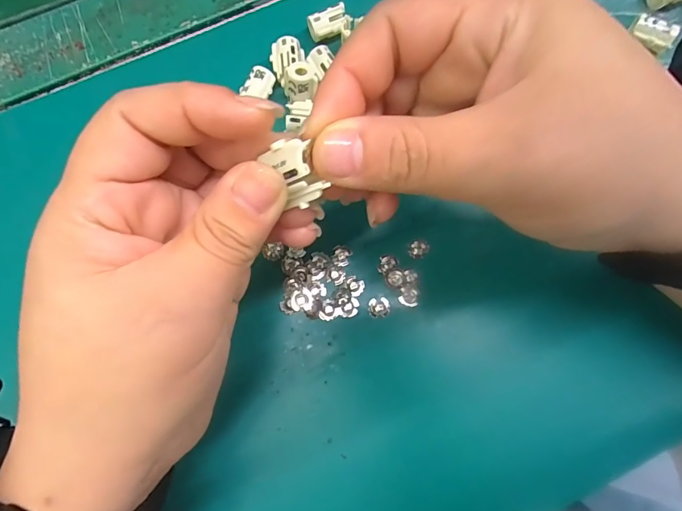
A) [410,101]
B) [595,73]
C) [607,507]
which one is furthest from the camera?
[607,507]

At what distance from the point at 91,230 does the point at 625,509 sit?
26.8 cm

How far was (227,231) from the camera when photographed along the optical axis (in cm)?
11.9

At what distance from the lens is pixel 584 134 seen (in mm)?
99

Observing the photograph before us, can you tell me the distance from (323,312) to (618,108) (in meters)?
0.144

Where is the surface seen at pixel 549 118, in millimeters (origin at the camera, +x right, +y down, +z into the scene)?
(51, -34, 101)

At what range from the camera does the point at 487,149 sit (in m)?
0.105

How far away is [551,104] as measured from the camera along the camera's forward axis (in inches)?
4.01

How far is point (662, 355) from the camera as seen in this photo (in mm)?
205

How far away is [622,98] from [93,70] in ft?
0.853

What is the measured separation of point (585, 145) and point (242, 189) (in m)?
0.089

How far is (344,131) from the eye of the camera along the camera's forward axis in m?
0.115

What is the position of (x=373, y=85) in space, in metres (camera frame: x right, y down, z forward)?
(0.010, -0.050, 0.120)

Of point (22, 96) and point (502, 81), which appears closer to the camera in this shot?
point (502, 81)

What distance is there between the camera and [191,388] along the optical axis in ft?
0.372

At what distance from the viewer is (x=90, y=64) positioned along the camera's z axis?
23.4cm

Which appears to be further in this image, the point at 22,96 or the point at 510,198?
the point at 22,96

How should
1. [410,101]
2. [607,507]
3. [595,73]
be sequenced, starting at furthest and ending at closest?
[607,507] > [410,101] > [595,73]

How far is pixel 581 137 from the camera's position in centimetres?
9.9

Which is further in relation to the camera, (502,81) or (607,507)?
(607,507)

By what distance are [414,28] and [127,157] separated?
86mm

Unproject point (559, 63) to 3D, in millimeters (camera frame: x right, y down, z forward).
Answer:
(55, -48, 103)
